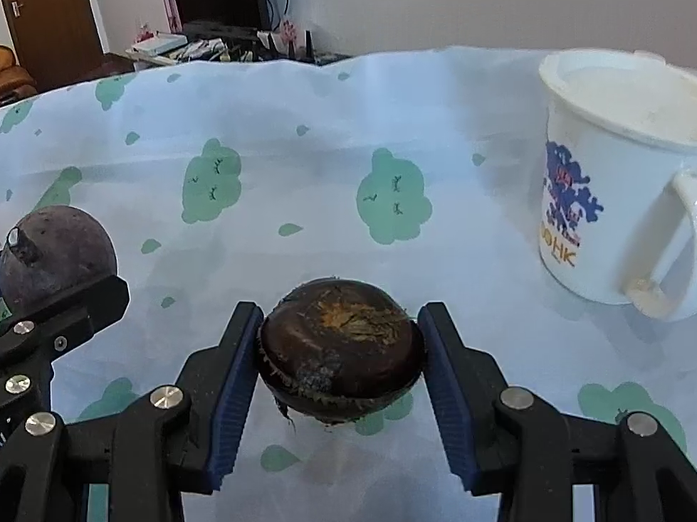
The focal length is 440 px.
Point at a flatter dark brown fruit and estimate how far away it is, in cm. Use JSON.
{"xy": [340, 351], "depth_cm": 9.9}
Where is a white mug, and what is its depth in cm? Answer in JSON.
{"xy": [631, 180], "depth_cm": 13.3}
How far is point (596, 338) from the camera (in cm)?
16.1
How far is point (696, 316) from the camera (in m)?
0.153
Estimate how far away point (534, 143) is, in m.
0.250
